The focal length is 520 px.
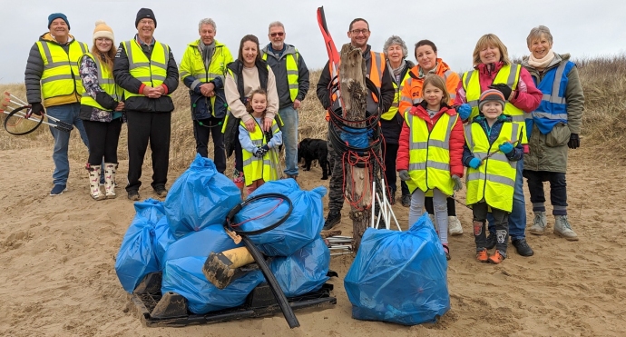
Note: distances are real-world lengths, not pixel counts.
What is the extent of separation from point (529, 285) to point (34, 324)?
386cm

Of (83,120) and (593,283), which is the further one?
(83,120)

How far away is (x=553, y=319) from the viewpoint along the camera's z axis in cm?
372

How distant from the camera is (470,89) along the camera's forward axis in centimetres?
504

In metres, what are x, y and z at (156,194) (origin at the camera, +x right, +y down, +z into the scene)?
(-2.06, 0.35, 6.83)

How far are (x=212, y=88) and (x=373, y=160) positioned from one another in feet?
8.92

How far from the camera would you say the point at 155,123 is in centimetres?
645

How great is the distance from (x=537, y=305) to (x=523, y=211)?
1.29 m

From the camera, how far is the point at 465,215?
6508 millimetres

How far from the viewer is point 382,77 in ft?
17.6

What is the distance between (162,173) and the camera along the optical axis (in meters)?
6.79

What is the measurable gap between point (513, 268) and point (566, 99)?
183cm

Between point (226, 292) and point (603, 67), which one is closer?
point (226, 292)

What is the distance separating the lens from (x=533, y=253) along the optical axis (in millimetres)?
5027

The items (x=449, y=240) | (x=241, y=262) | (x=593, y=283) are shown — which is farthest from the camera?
(x=449, y=240)

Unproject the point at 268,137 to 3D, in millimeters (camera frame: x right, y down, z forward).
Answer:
(-495, -340, 5723)

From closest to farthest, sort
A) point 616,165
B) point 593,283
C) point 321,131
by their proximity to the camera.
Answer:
point 593,283 → point 616,165 → point 321,131

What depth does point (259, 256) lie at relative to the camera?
3430 mm

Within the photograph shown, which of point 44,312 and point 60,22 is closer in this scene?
point 44,312

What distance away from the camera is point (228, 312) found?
3.57 m

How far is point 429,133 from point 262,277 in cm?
208

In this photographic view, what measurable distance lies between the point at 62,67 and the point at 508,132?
5.39 m

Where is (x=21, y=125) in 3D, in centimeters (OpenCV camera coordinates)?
(-859, -126, 1530)
